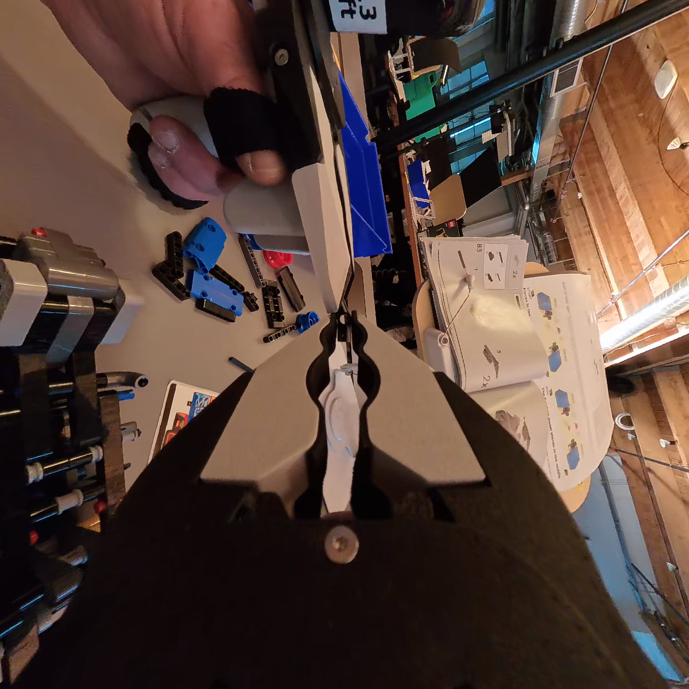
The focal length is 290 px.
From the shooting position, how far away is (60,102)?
0.600 feet

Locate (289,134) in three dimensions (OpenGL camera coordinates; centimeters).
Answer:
(-2.3, 8.6, -11.9)

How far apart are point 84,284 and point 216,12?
11.8 centimetres

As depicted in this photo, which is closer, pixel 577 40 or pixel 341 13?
pixel 341 13

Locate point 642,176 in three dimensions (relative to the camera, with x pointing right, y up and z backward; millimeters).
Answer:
(3865, 2180, -3749)

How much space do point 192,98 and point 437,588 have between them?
21.2 centimetres

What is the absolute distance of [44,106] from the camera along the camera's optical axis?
176mm

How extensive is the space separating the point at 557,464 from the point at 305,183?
17.73 inches

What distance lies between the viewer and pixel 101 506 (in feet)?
0.427

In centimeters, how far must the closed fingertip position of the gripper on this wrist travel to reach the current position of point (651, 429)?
664.7

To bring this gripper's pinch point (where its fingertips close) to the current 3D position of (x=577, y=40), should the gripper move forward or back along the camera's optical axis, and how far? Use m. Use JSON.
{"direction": "forward", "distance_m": 0.564}

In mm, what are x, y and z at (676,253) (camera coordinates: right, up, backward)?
(4002, 1096, -3484)

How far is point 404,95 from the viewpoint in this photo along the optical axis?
8.212 ft

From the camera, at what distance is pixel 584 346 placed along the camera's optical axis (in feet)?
1.389

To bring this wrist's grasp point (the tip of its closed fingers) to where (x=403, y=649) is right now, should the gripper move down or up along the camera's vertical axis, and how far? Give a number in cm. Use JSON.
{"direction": "down", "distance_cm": 5.6}

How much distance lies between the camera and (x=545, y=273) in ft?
1.289

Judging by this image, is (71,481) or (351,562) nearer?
(351,562)

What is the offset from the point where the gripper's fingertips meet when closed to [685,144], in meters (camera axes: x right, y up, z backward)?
(3.715, 2.161, -2.997)

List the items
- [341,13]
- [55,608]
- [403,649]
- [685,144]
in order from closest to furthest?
[403,649]
[55,608]
[341,13]
[685,144]

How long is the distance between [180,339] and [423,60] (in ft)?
10.798

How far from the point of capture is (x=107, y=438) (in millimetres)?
134

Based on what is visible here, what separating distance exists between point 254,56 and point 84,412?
168 millimetres

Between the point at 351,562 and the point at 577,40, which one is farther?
the point at 577,40

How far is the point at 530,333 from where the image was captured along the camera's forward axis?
35.1cm

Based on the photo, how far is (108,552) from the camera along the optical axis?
5.1cm

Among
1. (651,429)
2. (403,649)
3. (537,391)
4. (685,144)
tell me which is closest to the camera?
(403,649)

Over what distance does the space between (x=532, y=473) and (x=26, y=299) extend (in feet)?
0.518
